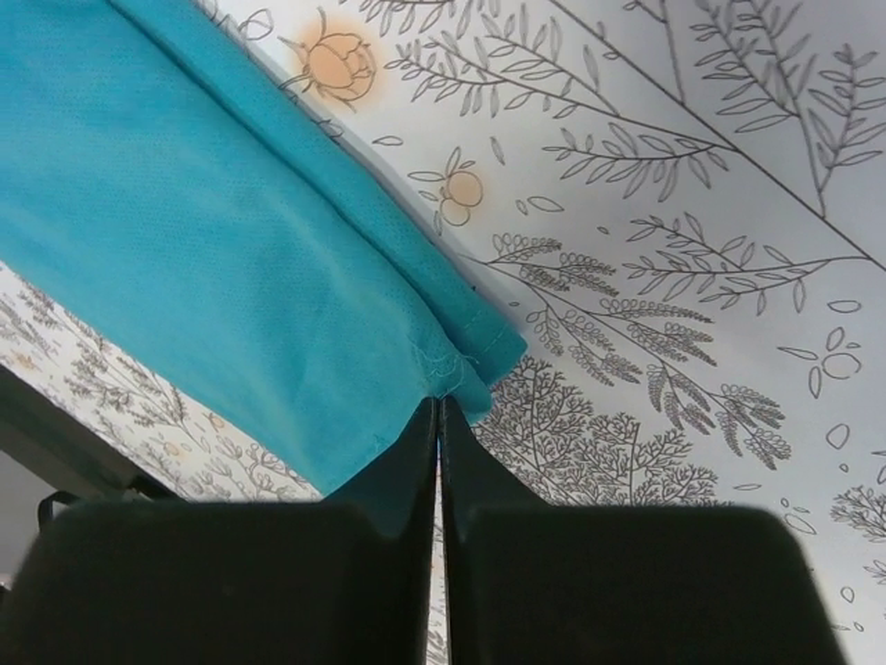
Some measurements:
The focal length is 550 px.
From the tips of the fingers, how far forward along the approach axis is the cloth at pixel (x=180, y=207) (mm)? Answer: 56 millimetres in the pointing direction.
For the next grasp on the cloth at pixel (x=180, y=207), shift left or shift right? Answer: Left, I think.
